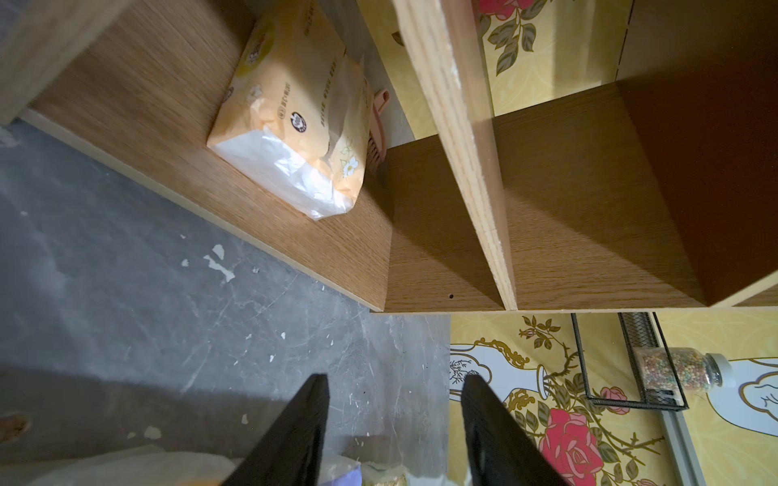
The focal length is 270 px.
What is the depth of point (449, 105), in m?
0.08
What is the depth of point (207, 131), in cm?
16.3
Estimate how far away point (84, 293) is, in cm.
12.4
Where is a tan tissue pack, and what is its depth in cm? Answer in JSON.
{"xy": [290, 128], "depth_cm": 15.7}
